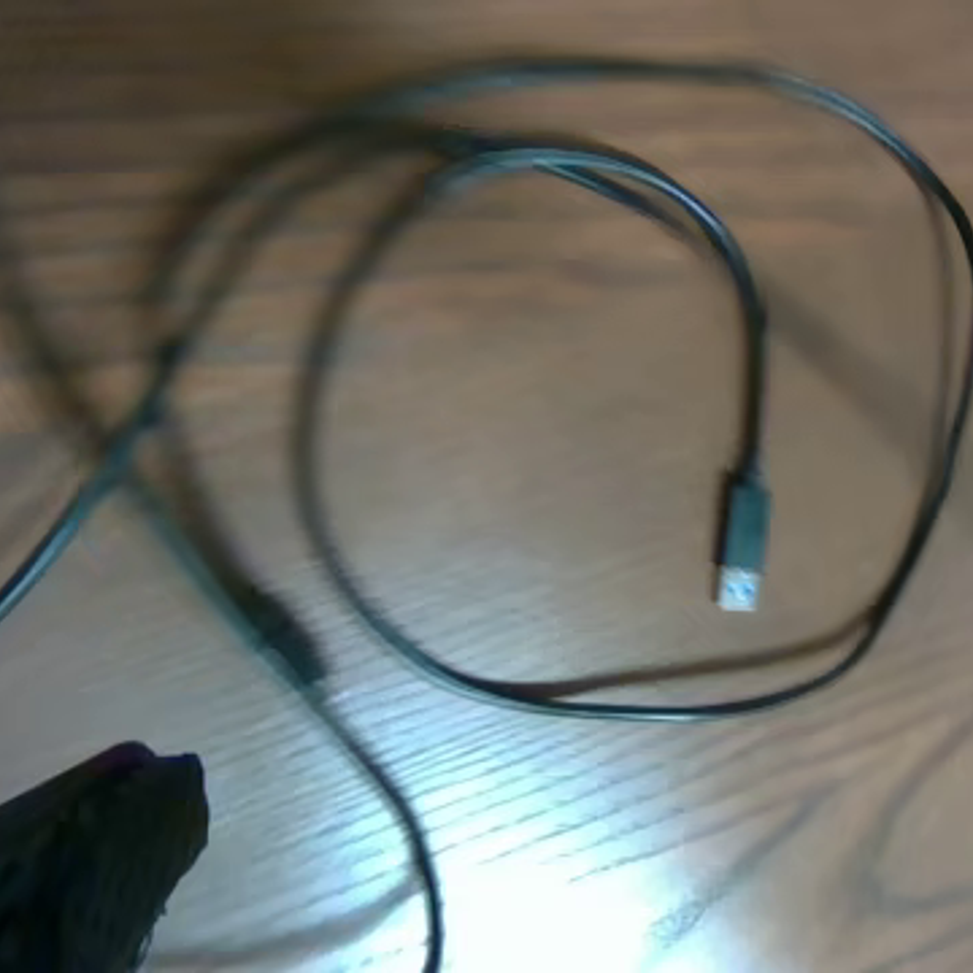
required lateral move for the black USB plug @ column 744, row 528: Right
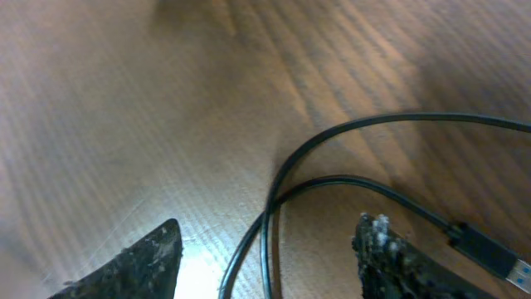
required lateral move for the black USB plug @ column 482, row 249: Right
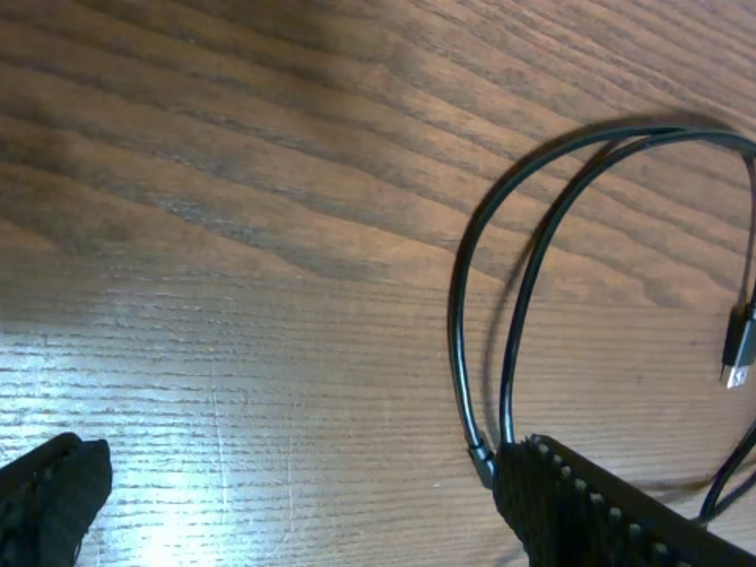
required lateral move for the black USB plug @ column 748, row 322: Right
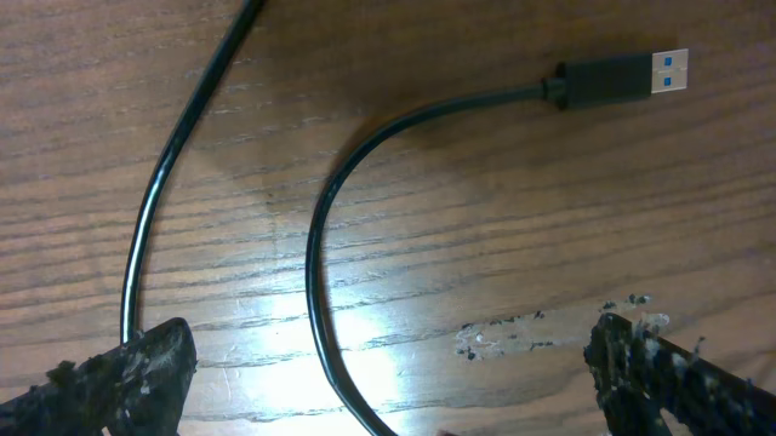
required lateral move for the black USB plug @ column 618, row 79: Right
